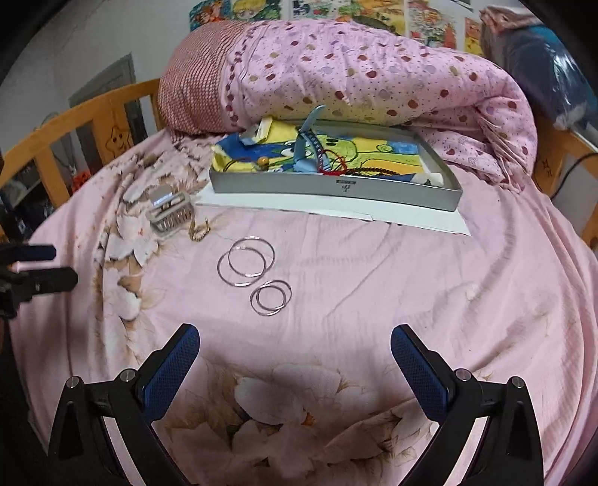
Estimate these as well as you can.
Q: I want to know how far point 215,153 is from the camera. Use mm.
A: 286 millimetres
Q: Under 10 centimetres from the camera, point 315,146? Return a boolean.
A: false
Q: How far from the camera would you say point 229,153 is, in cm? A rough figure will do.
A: 33 centimetres
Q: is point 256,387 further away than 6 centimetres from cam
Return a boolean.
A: true
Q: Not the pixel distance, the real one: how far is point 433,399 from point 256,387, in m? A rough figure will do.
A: 0.11 metres
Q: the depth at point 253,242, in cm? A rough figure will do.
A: 23 centimetres
